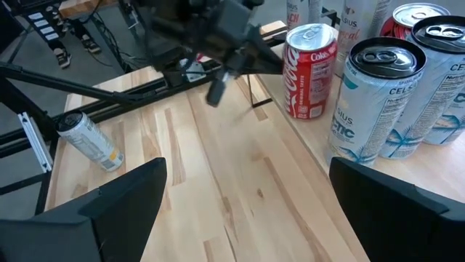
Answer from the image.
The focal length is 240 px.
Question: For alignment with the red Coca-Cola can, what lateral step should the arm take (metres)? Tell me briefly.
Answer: It's 0.085 metres right.

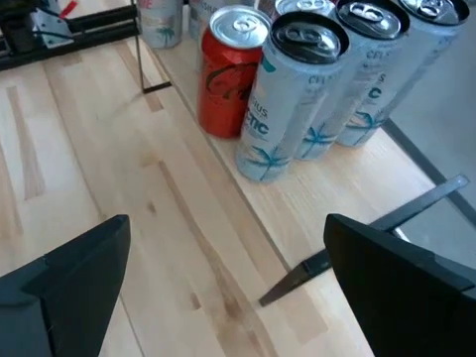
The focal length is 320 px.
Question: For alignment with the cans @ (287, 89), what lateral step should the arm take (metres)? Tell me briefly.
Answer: It's 0.046 metres right.

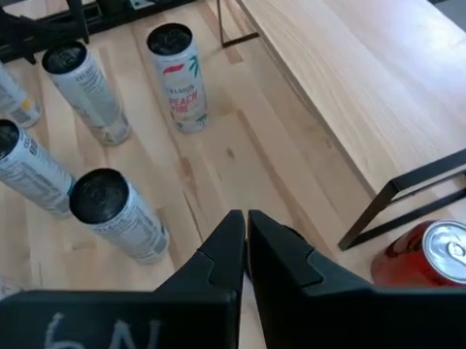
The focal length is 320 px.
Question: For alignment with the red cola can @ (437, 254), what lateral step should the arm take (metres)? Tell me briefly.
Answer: It's 0.177 metres right.

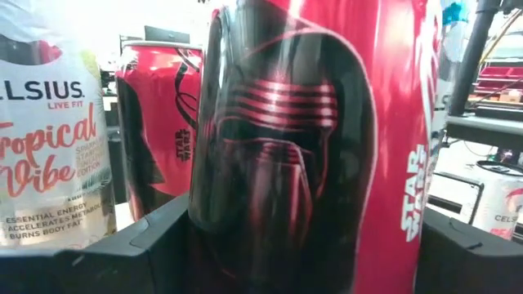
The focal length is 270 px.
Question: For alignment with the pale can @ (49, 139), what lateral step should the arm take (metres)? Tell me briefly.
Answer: It's 0.101 metres left.

